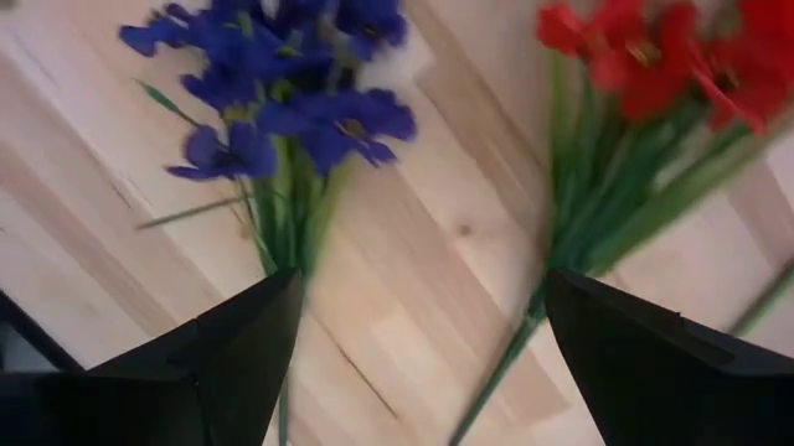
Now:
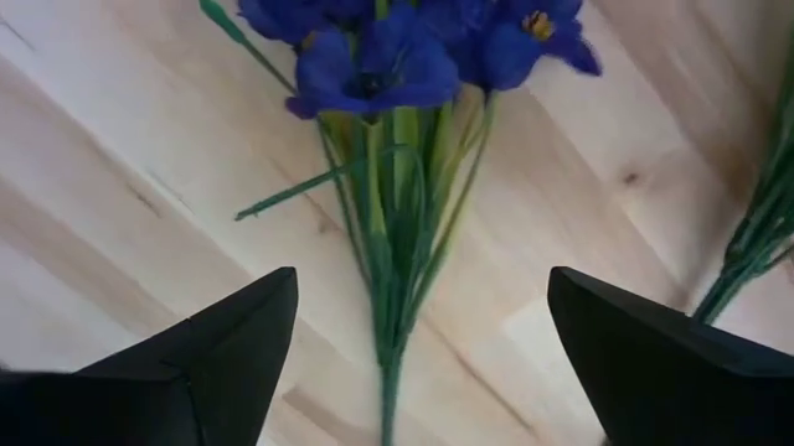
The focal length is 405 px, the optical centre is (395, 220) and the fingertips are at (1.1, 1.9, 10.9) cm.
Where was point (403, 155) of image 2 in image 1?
[280, 198]
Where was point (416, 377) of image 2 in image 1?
[310, 357]
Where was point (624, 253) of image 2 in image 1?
[463, 288]
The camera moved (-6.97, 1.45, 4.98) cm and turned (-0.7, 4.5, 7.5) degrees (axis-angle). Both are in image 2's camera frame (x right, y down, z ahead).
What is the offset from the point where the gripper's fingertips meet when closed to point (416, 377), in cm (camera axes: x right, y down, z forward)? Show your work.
In image 1: (310, 357)
Lens distortion: small
With the camera's turn undone = (310, 357) rotated by (0.7, -4.5, -7.5) degrees = (295, 366)
Parallax in x = 295 − 416 = -121 px
Pixels from centre = 295 − 395 = -100 px
Depth = (focal length × move right − pixels from centre × move ahead) / parallax = (405 × (-6.97) − (-100) × 4.98) / (-121) = (-2822.85 − (-498)) / (-121) = -2324.85 / (-121) = 19.2 cm
Right of the camera = (x − centre x) × depth / focal length = (416 − 395) × 19.2 / 405 = 1.0 cm
Down from the camera = (y − centre y) × depth / focal length = (377 − 220) × 19.2 / 405 = 7.4 cm
Offset = (right, down, depth) − fingertips = (1.0, 7.4, 19.2) − (1.1, 1.9, 10.9) = (-0.1, 5.5, 8.3) cm
Between the fingers? no
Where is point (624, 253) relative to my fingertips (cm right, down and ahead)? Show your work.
In image 1: (463, 288)
Lens distortion: small
With the camera's turn undone = (463, 288) rotated by (0.7, -4.5, -7.5) degrees = (438, 275)
Parallax in x = 438 − 624 = -186 px
Pixels from centre = 438 − 395 = 43 px
Depth = (focal length × move right − pixels from centre × move ahead) / parallax = (405 × (-6.97) − 43 × 4.98) / (-186) = (-2822.85 − 214.14) / (-186) = -3036.99 / (-186) = 16.3 cm
Right of the camera = (x − centre x) × depth / focal length = (624 − 395) × 16.3 / 405 = 9.2 cm
Down from the camera = (y − centre y) × depth / focal length = (253 − 220) × 16.3 / 405 = 1.3 cm
Offset = (right, down, depth) − fingertips = (9.2, 1.3, 16.3) − (1.1, 1.9, 10.9) = (8.1, -0.6, 5.4) cm
Between the fingers? no
